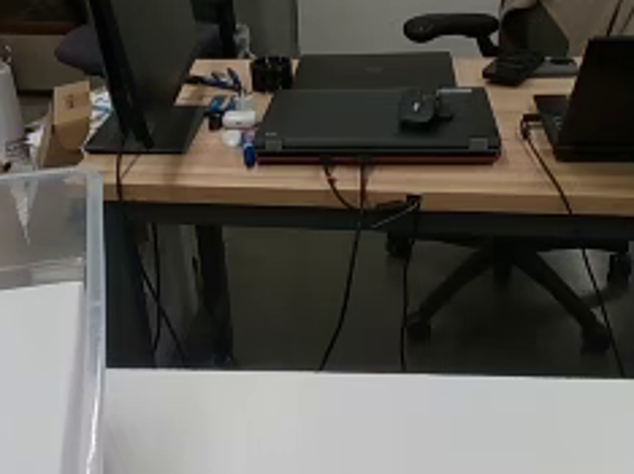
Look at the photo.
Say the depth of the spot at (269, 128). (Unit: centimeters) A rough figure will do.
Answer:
127 cm
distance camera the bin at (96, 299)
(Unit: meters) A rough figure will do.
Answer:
0.46 m
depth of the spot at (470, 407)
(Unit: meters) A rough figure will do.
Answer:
0.67 m
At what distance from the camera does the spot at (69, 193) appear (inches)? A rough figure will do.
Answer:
23 in
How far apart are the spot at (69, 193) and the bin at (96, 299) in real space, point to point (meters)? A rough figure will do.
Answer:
0.14 m
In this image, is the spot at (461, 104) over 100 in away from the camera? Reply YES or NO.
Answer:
NO
